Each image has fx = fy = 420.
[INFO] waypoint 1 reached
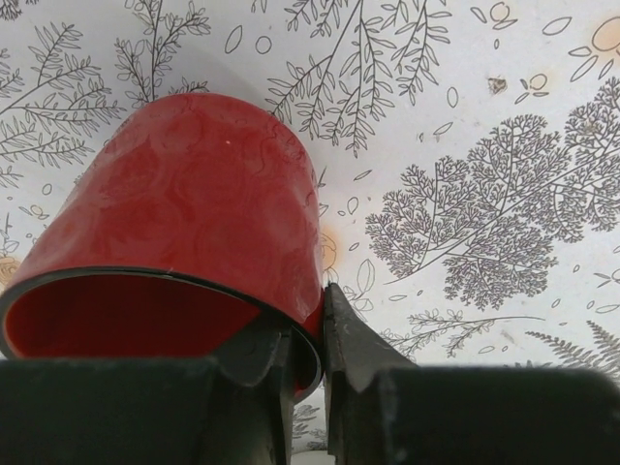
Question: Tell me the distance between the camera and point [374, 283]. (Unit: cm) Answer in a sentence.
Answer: The scene depth at point [374, 283] is 20.7 cm.

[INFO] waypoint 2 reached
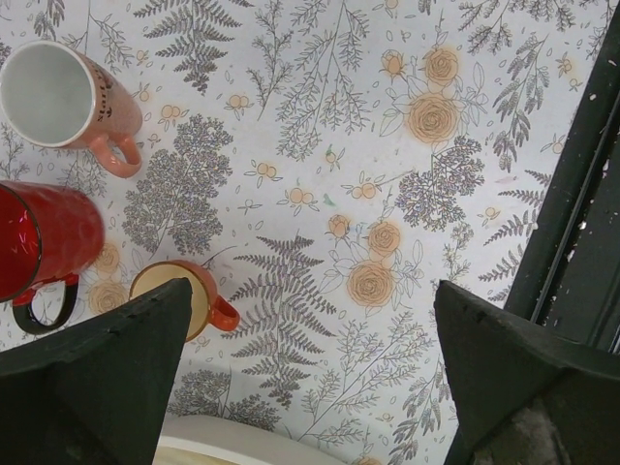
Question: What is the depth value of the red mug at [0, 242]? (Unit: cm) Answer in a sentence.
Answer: The depth of the red mug at [0, 242] is 34.5 cm.

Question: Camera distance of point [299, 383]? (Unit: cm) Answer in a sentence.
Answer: In this image, the depth of point [299, 383] is roughly 37.2 cm.

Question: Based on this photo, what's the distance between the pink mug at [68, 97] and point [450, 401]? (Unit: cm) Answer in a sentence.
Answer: Taking depth into account, the pink mug at [68, 97] and point [450, 401] are 39.8 cm apart.

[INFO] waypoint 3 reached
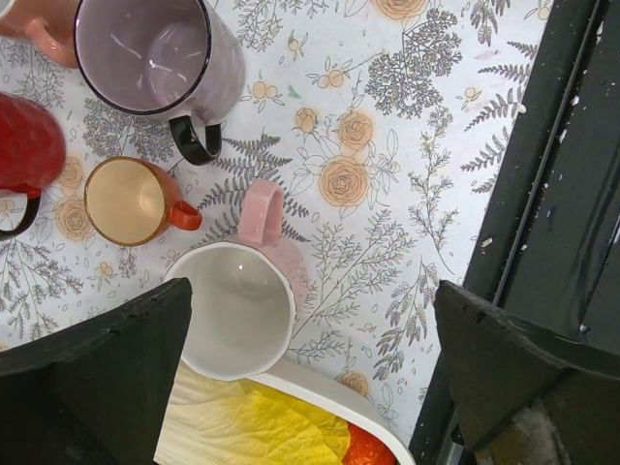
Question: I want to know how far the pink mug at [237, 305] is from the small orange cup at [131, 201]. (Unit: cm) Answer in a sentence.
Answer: distance from the pink mug at [237, 305] to the small orange cup at [131, 201] is roughly 11.2 cm

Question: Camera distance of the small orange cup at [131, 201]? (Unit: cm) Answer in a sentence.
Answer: Relative to the camera, the small orange cup at [131, 201] sits at a depth of 30.3 cm.

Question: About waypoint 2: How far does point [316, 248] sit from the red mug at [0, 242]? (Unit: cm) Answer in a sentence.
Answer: The red mug at [0, 242] and point [316, 248] sit about 26.2 cm from each other.

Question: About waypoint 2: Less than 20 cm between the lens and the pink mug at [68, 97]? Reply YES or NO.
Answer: NO.

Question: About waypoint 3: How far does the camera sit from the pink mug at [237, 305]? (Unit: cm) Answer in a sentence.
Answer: Relative to the camera, the pink mug at [237, 305] sits at a depth of 33.1 cm.

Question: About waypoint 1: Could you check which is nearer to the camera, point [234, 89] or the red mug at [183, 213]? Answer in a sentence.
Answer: Of point [234, 89] and the red mug at [183, 213], the one in front from the camera's view is the red mug at [183, 213].

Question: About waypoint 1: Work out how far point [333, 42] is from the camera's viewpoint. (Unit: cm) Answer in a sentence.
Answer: From where the picture was taken, point [333, 42] is about 15.0 cm away.

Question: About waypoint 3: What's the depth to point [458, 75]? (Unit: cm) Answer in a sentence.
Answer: Looking through the camera, point [458, 75] is about 31.1 cm away.

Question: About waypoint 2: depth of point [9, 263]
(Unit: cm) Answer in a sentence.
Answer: The image puts point [9, 263] at a depth of 34.5 cm.

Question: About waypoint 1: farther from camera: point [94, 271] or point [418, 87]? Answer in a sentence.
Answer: Of point [94, 271] and point [418, 87], the more distant from the viewpoint is point [418, 87].

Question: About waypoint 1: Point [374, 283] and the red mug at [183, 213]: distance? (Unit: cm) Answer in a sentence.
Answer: The red mug at [183, 213] lies at a distance from point [374, 283] of about 12.7 cm.

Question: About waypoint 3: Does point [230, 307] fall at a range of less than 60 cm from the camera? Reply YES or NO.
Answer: YES.

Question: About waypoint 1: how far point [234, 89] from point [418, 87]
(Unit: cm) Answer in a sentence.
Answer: Between point [234, 89] and point [418, 87], the distance is 7.1 cm.

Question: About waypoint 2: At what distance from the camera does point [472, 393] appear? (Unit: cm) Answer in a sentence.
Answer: Relative to the camera, point [472, 393] sits at a depth of 11.1 cm.

